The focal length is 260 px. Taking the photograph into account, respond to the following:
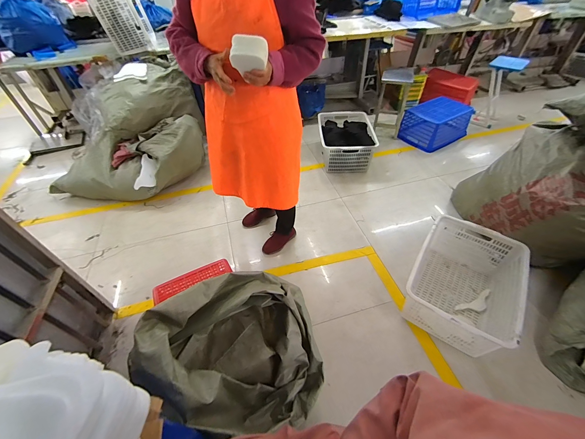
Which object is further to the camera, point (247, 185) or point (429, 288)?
point (429, 288)

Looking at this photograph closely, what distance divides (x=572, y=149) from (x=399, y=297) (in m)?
0.968

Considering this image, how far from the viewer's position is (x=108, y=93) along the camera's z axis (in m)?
1.704

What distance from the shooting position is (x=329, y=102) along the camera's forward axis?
2.675 meters

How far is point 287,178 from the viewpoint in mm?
1110

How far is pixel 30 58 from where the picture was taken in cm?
179.2

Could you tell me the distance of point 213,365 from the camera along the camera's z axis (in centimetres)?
90.8

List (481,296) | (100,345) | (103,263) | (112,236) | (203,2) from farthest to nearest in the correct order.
(112,236) > (103,263) > (481,296) > (100,345) > (203,2)

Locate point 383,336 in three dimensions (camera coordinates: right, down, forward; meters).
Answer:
(0.413, 0.530, 1.200)

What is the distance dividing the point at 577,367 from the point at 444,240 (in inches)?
26.81

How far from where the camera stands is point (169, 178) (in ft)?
5.816

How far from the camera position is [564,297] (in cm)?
117.3

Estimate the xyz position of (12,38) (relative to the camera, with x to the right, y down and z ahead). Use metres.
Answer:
(-1.868, -1.209, 1.762)

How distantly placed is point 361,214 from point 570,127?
1.035 metres

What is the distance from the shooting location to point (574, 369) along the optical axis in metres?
1.033

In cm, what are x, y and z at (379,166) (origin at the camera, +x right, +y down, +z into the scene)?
(64.6, -39.3, 195.8)

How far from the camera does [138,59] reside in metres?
1.805

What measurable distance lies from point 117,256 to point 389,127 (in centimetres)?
224.5

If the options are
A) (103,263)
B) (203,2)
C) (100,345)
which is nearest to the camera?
(203,2)

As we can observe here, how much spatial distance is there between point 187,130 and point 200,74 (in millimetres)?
898

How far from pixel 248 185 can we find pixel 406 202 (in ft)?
3.655

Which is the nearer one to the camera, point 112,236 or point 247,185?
point 247,185

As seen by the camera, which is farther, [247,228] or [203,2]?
[247,228]
